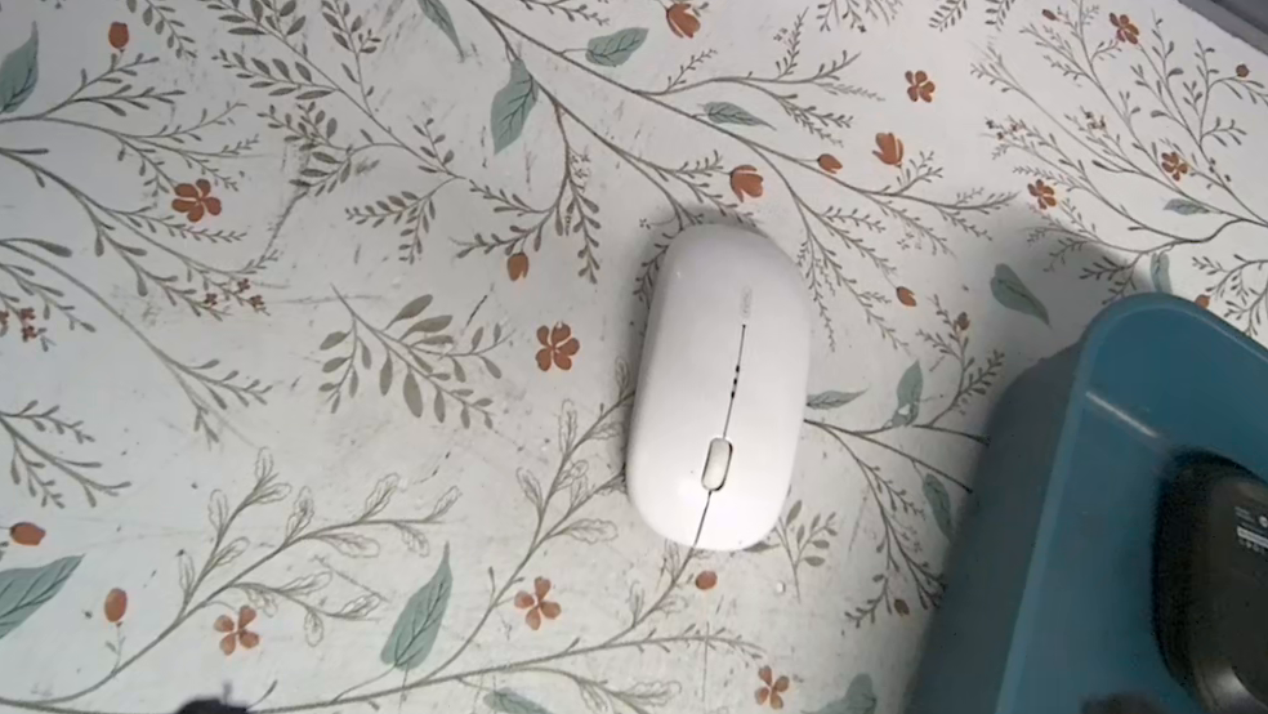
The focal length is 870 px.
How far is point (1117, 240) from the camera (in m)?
0.406
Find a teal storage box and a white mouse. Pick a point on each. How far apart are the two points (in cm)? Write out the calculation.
Teal storage box: at (1165, 385), depth: about 35.1 cm
White mouse: at (718, 413), depth: about 28.8 cm
Gap across the image: about 18.5 cm
Depth gap = 35.1 - 28.8 = 6.3 cm
Distance = sqrt(gap across the image^2 + depth gap^2) = sqrt(18.5^2 + 6.3^2) = 19.5 cm
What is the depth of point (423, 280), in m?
0.301
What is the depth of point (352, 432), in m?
0.277
